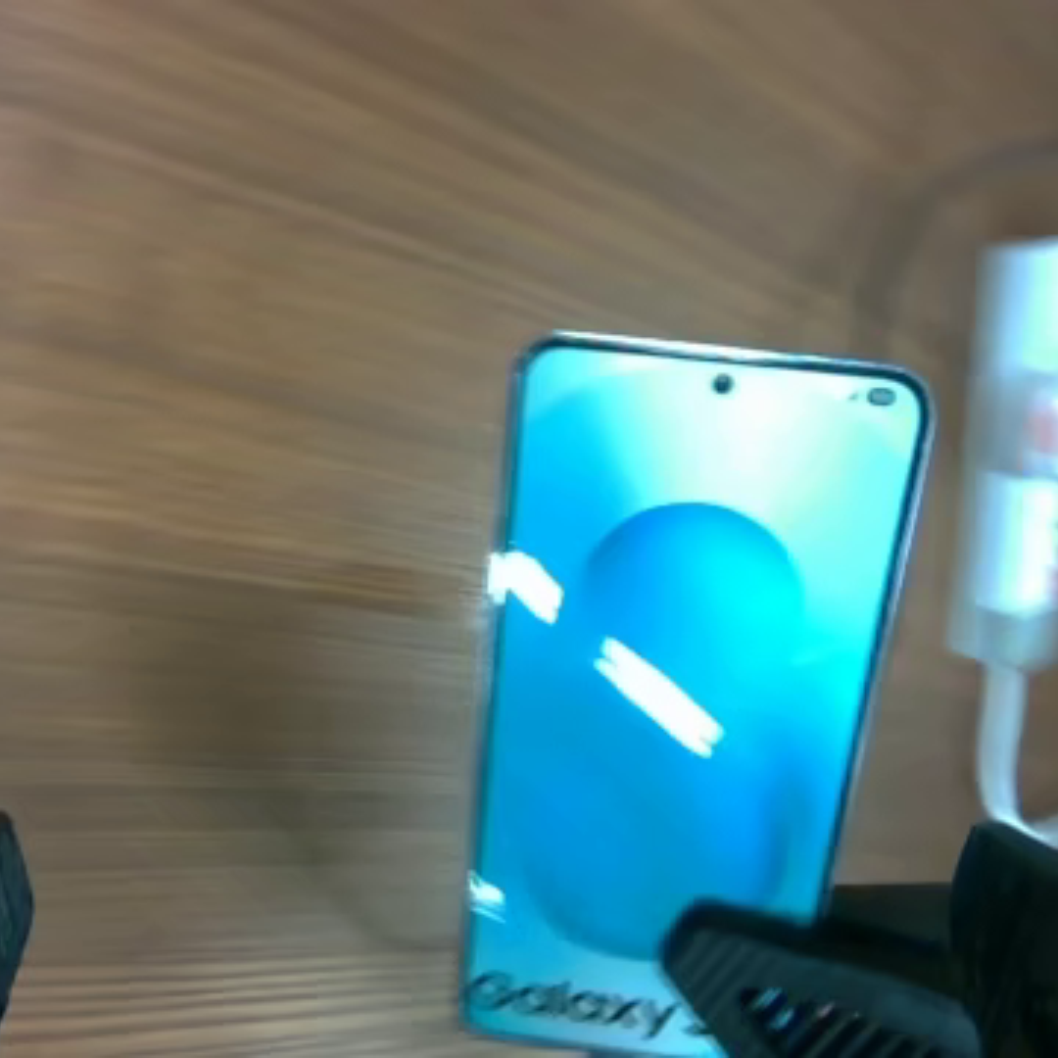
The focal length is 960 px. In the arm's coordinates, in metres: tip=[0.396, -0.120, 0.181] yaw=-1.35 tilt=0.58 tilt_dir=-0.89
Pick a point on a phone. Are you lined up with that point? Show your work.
Phone: pixel (712, 465)
Spot straight below the gripper: (138, 525)
Offset right in the image ≈ 0.066 m
Offset up in the image ≈ 0.031 m
Image right, in the arm's axes = (cos(yaw), sin(yaw)) = (cos(-1.35), sin(-1.35)) = (0.219, -0.976)
Image up, in the arm's axes = (-sin(yaw), cos(yaw)) = (0.976, 0.219)
Move = offset right · image right + offset up · image up = 0.066 · (0.219, -0.976) + 0.031 · (0.976, 0.219) = (0.045, -0.058) m
Goal = tip + move = (0.396, -0.120) + (0.045, -0.058) = (0.441, -0.178) m
Length of the move = √(0.045² + (-0.058)²) = 0.073 m
Lined up (within 0.02 m)? 0.073 ≥ 0.02, so no
